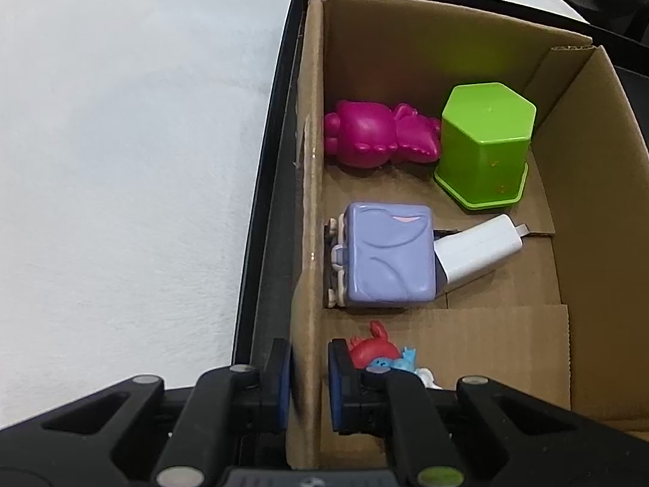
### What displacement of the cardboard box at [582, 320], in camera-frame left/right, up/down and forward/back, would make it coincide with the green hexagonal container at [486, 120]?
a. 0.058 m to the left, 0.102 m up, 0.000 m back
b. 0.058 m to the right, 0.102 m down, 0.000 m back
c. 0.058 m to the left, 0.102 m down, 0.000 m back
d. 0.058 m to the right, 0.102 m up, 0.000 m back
a

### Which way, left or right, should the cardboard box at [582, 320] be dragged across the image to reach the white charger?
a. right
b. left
b

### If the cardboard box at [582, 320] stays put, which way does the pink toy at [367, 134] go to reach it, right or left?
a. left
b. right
b

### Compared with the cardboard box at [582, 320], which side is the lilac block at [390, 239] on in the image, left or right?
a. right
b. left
b

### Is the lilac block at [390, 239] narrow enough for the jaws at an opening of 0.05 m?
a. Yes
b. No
a

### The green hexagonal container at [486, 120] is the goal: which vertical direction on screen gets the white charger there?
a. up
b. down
a

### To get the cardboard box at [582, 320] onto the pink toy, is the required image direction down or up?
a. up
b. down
a

